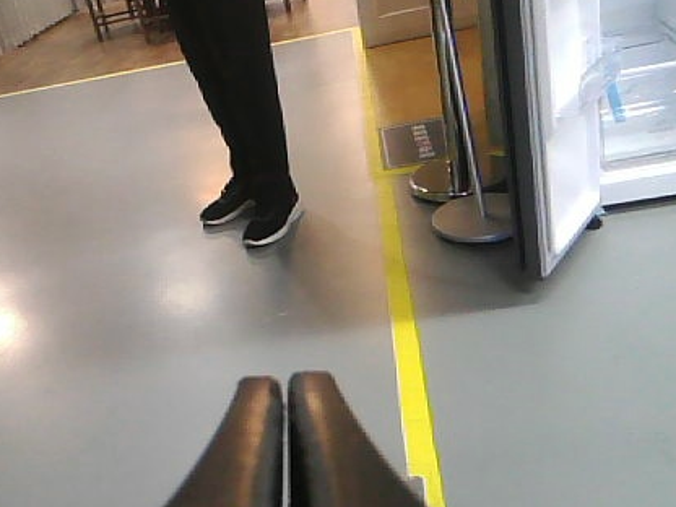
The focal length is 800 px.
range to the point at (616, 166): 210.2 centimetres
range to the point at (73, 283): 232.1 centimetres
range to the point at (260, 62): 220.7 centimetres
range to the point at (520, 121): 163.8 centimetres
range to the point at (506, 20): 155.4 centimetres
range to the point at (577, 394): 150.8 centimetres
